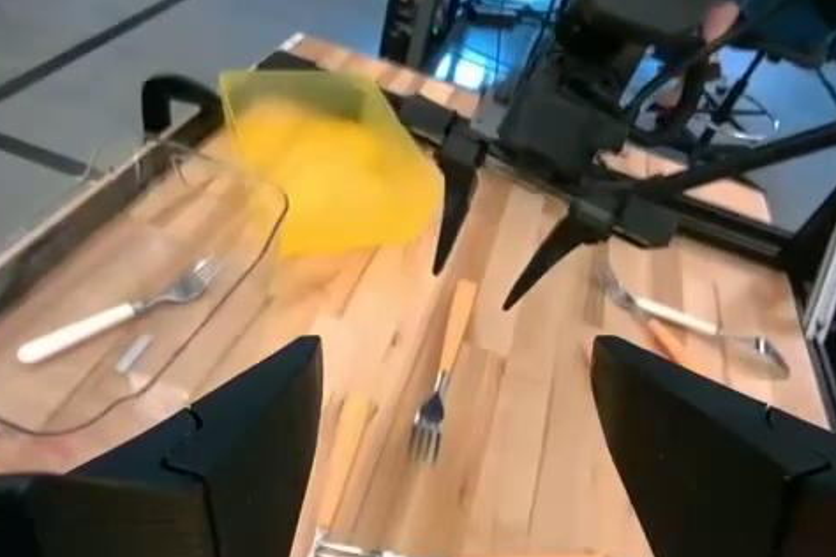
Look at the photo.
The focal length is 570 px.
Would you say the end effector should go up or down, in its camera view, to point directly at the pale-handled fork at pixel (x=425, y=436)?

down

Would moving the gripper 200 millimeters in its pointing direction leave it still before the pale-handled fork at pixel (x=425, y=436)? Reply YES or NO.

YES

